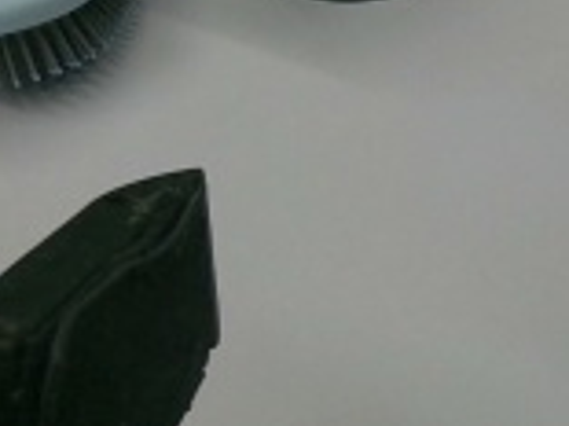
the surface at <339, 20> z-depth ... 13 in
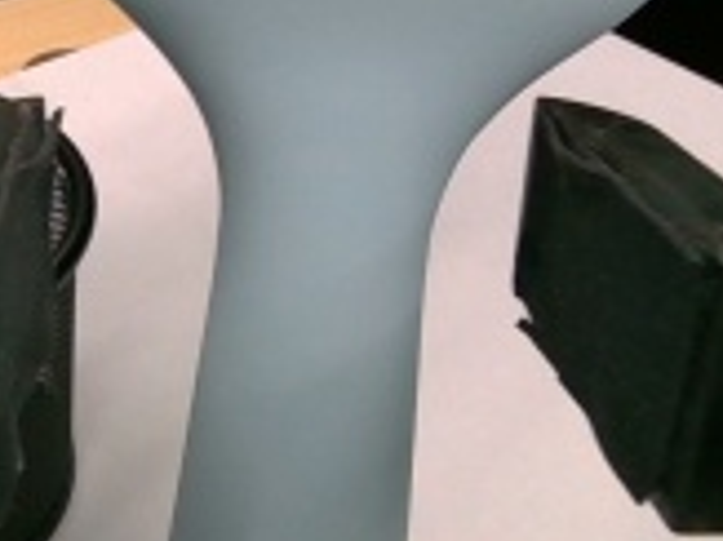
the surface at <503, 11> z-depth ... 3 in
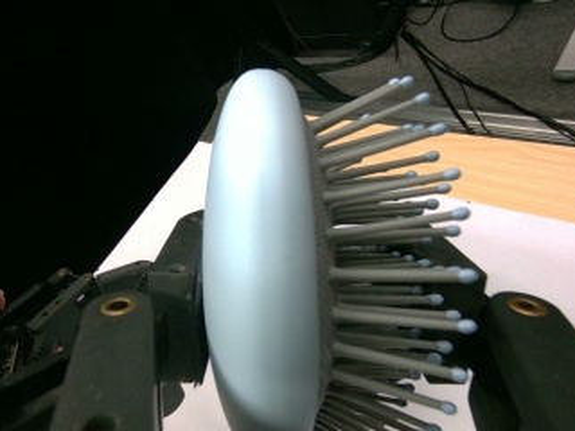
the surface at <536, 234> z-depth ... 13 in
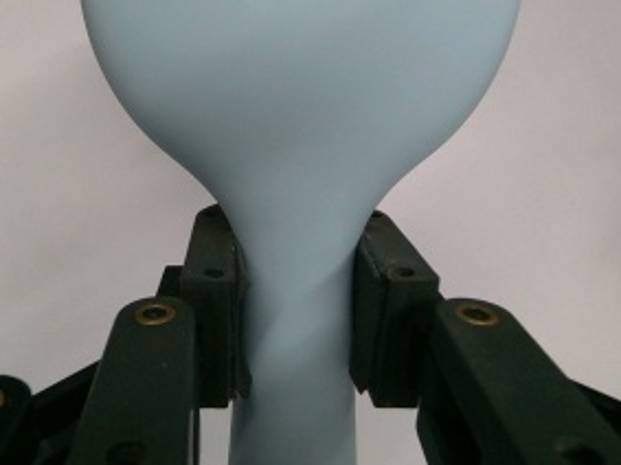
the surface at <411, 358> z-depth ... 3 in
